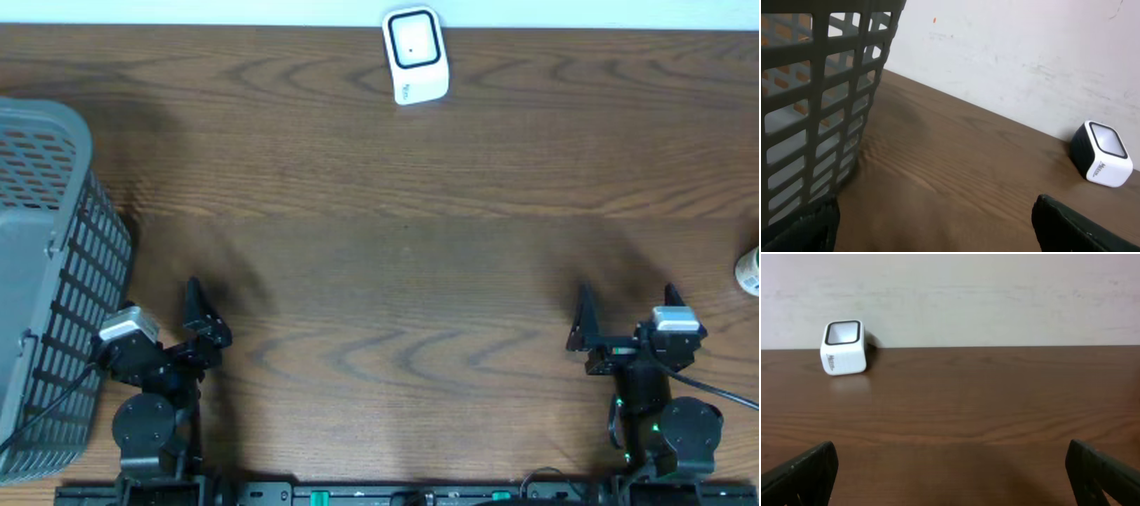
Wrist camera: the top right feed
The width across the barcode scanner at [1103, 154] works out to 4 in.
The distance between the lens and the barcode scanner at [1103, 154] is 18 in.
